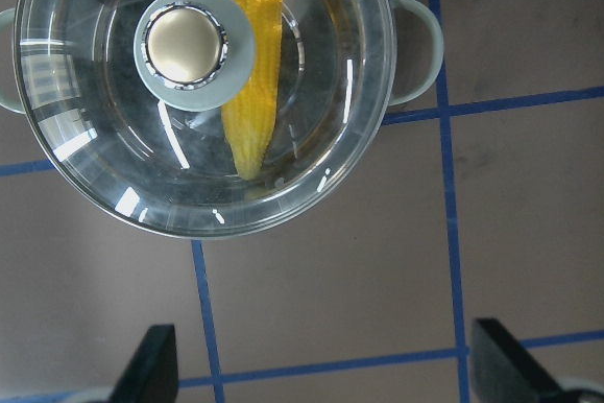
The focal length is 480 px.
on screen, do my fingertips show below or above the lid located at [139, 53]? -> below
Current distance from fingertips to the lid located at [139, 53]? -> 18.0 cm
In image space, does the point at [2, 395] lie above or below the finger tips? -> below
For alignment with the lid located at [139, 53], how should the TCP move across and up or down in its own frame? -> left by 9.2 cm, then up by 10.3 cm
